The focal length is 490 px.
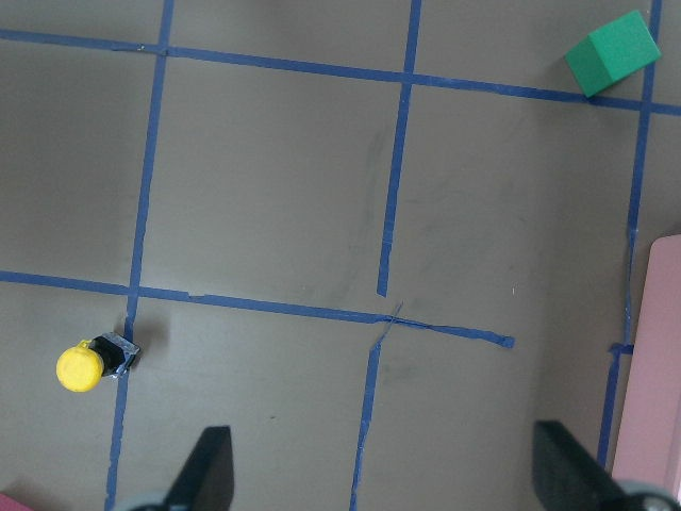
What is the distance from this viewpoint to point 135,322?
1.604 feet

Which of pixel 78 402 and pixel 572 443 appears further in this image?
pixel 78 402

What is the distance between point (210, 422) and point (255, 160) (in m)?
0.26

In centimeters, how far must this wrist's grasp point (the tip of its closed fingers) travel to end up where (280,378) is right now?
34.1

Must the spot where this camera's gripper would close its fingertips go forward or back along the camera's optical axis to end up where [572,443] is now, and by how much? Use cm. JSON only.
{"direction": "back", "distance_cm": 3.1}

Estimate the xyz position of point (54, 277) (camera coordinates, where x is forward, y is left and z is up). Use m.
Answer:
(0.490, 0.285, -0.020)

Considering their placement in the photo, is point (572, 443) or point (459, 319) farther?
point (459, 319)

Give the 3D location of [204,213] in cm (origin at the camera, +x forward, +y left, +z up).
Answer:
(48.7, 13.5, 4.3)

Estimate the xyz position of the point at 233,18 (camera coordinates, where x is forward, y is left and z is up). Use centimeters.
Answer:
(48.6, 10.7, 23.5)

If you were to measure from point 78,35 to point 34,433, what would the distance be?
15.70 inches

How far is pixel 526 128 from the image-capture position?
483 millimetres

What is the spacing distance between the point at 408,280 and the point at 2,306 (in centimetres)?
40.5

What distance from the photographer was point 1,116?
1.604ft

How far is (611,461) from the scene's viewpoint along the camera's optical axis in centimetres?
48.5

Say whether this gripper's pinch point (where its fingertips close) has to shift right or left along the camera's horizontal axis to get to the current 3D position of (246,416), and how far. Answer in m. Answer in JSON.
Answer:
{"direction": "left", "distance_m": 0.106}

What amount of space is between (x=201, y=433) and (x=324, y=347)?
148 mm

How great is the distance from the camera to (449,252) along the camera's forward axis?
486 mm

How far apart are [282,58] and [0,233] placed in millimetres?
331

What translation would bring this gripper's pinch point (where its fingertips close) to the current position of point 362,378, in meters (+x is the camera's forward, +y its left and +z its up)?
(0.326, -0.008, -0.062)

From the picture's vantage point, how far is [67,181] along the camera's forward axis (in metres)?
0.49

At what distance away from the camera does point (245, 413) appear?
48.8 centimetres

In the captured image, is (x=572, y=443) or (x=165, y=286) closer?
(x=572, y=443)

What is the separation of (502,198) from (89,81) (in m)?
0.42

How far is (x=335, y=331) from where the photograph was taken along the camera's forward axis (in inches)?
19.16

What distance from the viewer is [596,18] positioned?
0.48 m
